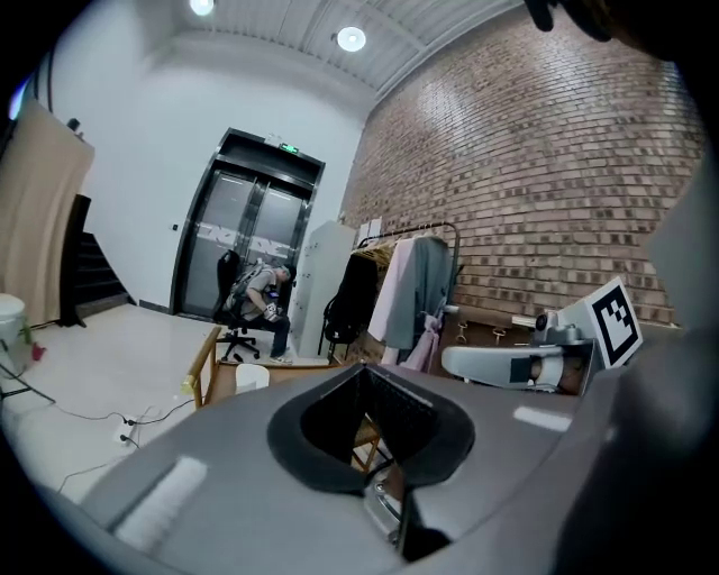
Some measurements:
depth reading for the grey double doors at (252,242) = 254 centimetres
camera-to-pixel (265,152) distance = 234 centimetres
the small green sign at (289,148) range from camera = 242 centimetres
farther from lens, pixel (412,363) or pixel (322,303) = pixel (322,303)
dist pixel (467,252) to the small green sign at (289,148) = 328 centimetres
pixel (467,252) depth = 94 centimetres
